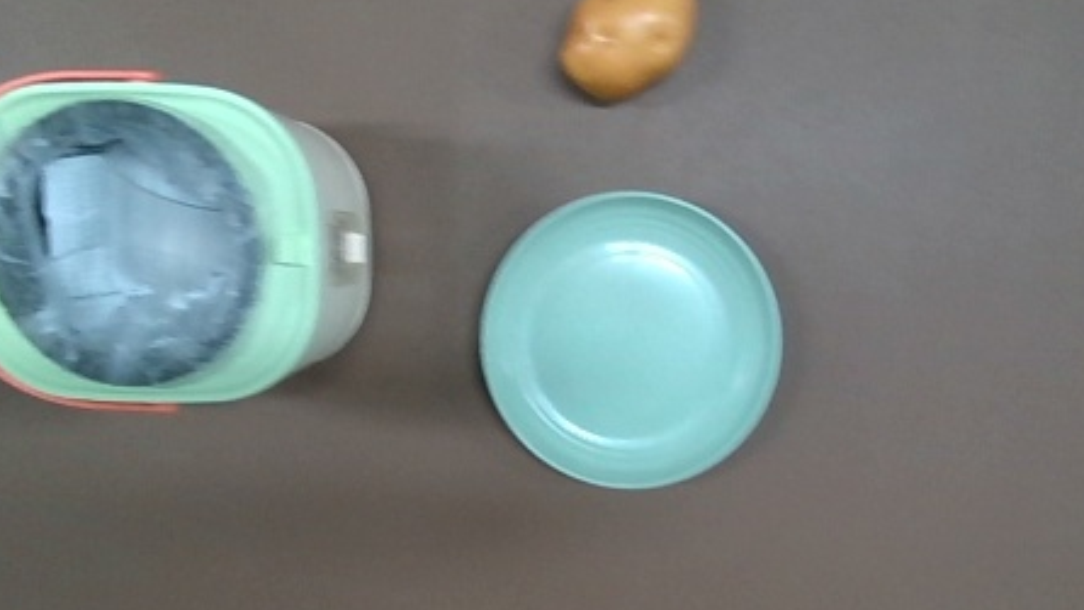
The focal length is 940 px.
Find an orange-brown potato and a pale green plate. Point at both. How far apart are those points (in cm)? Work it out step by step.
Orange-brown potato: pixel (635, 23), depth: about 55.8 cm
Pale green plate: pixel (630, 317), depth: about 63.7 cm
Difference in the image plane: about 16.9 cm
Depth difference = 63.7 - 55.8 = 7.9 cm
Straight-line distance = sqrt(difference in the image plane^2 + depth difference^2) = sqrt(16.9^2 + 7.9^2) = 18.7 cm
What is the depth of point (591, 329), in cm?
63.9
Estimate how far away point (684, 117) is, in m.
0.621
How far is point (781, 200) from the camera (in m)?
0.630
